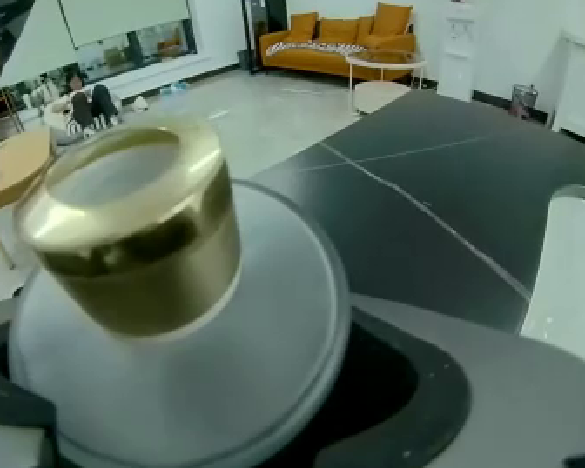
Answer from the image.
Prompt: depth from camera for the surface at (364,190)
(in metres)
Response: 0.206 m

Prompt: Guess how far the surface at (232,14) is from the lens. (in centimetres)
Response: 297.9 cm

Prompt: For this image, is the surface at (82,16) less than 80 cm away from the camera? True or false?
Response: false

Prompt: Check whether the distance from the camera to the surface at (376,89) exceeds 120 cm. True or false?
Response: true

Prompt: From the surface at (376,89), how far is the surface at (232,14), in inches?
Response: 107.5 in

